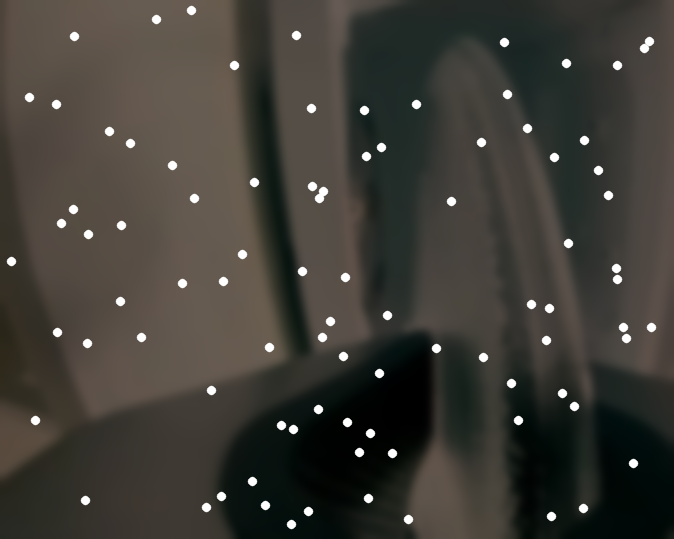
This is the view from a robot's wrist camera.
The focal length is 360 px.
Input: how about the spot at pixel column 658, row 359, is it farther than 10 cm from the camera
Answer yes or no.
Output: yes
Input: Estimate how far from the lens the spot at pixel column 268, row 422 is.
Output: By my estimate, the spot at pixel column 268, row 422 is 7.8 cm from the camera.
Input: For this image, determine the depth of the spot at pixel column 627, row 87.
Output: Along the camera's viewing axis, the spot at pixel column 627, row 87 is 14.5 cm out.
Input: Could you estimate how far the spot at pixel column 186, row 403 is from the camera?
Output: The z-distance from the camera to the spot at pixel column 186, row 403 is 8.8 cm.
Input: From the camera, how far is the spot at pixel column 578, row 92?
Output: The estimated depth of the spot at pixel column 578, row 92 from the camera is 21.0 cm.
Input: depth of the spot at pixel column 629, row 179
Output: Looking through the camera, the spot at pixel column 629, row 179 is about 16.7 cm away.
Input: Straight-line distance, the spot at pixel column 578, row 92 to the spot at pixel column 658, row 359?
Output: The estimated distance from the spot at pixel column 658, row 359 to the spot at pixel column 578, row 92 is 20.8 cm.
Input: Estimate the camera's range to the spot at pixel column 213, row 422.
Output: The estimated depth of the spot at pixel column 213, row 422 from the camera is 8.0 cm.
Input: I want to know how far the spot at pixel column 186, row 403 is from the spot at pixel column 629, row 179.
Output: From the spot at pixel column 186, row 403 to the spot at pixel column 629, row 179 it is 23.6 cm.
